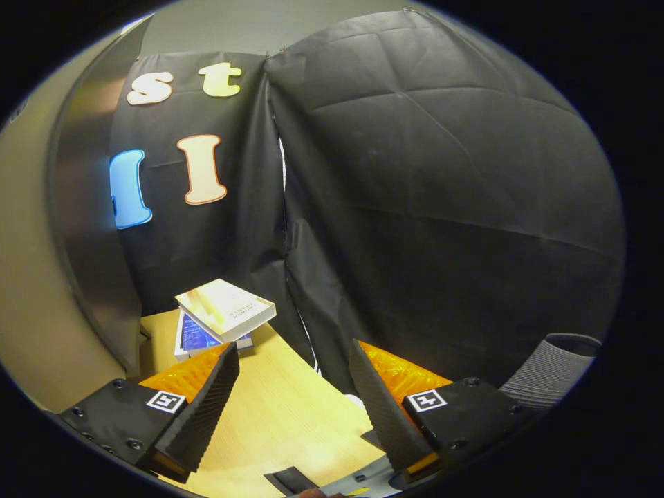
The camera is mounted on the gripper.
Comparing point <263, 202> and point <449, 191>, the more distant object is point <263, 202>.
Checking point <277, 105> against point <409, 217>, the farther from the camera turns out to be point <277, 105>.
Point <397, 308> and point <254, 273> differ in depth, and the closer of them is point <397, 308>.
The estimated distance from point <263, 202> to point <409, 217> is 549 mm.
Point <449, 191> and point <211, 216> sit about 743 mm from each other.
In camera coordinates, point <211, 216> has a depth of 700 mm.
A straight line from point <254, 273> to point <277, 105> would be 806 mm long.
